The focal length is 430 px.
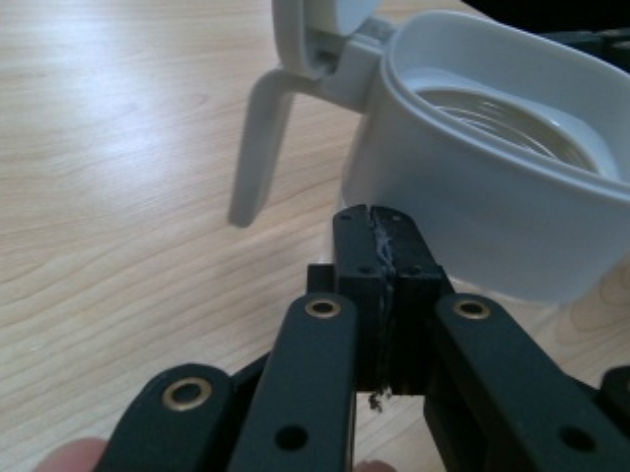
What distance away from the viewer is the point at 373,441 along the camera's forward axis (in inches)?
5.60

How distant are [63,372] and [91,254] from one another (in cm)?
4.9

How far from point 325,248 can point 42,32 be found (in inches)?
9.42

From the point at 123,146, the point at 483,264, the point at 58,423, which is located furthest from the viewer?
the point at 123,146

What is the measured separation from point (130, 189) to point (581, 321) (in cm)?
21.9

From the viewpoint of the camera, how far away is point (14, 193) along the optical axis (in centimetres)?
18.2

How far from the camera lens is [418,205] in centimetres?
10.1

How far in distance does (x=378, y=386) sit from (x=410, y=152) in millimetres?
58

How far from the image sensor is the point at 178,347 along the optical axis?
150 millimetres

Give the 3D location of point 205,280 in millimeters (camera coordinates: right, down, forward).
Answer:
(-43, 18, 171)

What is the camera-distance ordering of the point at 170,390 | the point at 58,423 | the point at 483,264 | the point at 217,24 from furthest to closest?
the point at 217,24 → the point at 58,423 → the point at 483,264 → the point at 170,390

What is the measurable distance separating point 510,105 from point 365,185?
0.173 ft

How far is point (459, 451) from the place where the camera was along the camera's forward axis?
6.7 cm

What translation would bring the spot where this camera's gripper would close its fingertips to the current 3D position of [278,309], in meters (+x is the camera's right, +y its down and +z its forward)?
(-0.027, 0.027, 0.057)

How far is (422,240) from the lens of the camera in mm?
92

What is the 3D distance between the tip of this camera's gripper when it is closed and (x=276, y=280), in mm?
74

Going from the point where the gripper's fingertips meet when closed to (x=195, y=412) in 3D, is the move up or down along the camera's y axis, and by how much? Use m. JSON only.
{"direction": "down", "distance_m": 0.021}

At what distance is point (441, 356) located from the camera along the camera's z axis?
7.0cm

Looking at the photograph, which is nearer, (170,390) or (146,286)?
(170,390)

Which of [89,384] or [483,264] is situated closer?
[483,264]

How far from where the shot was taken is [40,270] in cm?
16.0

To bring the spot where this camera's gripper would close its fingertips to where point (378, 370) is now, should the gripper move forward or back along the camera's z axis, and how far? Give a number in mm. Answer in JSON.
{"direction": "back", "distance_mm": 29}

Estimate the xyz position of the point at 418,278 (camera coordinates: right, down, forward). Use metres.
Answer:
(0.019, 0.008, 0.078)

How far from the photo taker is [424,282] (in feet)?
0.258

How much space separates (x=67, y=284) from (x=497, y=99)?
16.0 centimetres

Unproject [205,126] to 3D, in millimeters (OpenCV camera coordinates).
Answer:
(-61, -61, 239)
